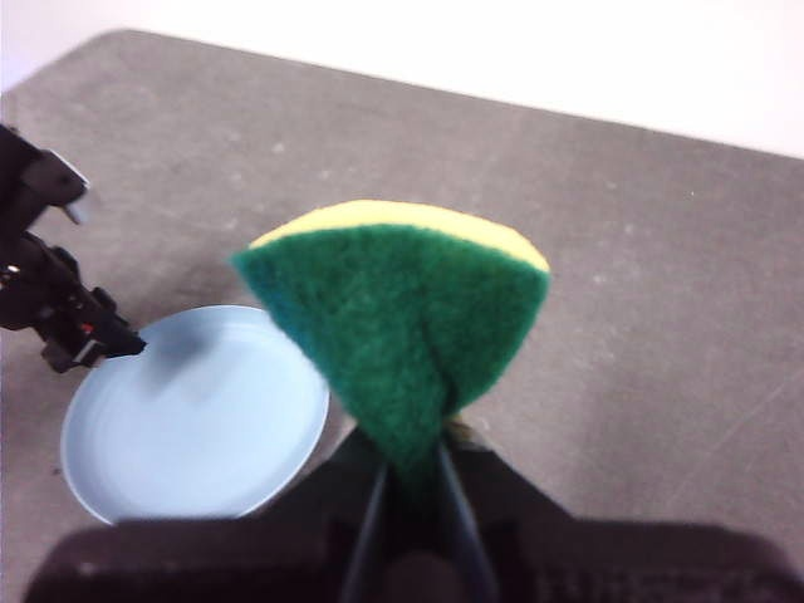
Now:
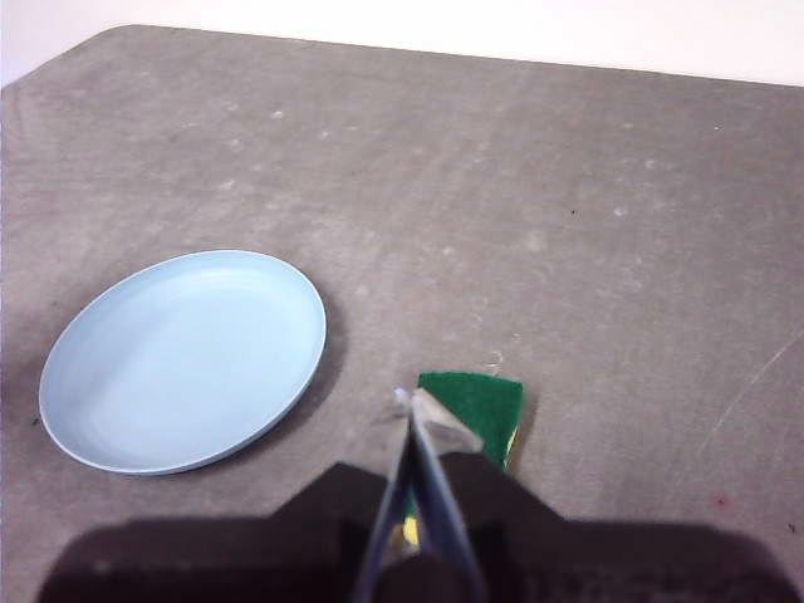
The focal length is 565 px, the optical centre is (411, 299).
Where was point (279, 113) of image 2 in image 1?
[280, 147]
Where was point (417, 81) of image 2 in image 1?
[415, 119]
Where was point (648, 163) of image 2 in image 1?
[628, 228]
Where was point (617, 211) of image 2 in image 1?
[596, 278]
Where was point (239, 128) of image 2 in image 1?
[241, 162]
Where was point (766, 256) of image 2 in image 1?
[727, 334]
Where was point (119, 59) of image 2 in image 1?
[117, 71]
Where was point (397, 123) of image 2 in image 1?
[395, 167]
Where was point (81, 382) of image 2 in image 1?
[98, 435]
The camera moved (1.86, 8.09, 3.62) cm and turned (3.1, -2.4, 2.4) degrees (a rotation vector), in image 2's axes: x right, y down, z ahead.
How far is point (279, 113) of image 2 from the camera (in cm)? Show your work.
In image 1: (280, 147)
Lens distortion: small
With the camera's turn undone = (280, 147) rotated by (-3.1, 2.4, -2.4) degrees = (301, 186)
Shift in y = 186 - 113 = 73 px
Pixels from centre = 186 - 299 = -113 px
Depth = (focal length * move down - pixels from centre * move ahead) / shift = (565 * 8.09 - (-113) * 3.62) / 73 = (4570.85 - (-409.06)) / 73 = 4979.91 / 73 = 68.2 cm
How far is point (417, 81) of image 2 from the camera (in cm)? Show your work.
In image 1: (415, 119)
Lens distortion: small
With the camera's turn undone = (415, 119) rotated by (-3.1, 2.4, -2.4) degrees = (432, 151)
Shift in y = 151 - 81 = 70 px
Pixels from centre = 151 - 299 = -148 px
Depth = (focal length * move down - pixels from centre * move ahead) / shift = (565 * 8.09 - (-148) * 3.62) / 70 = (4570.85 - (-535.76)) / 70 = 5106.61 / 70 = 73.0 cm
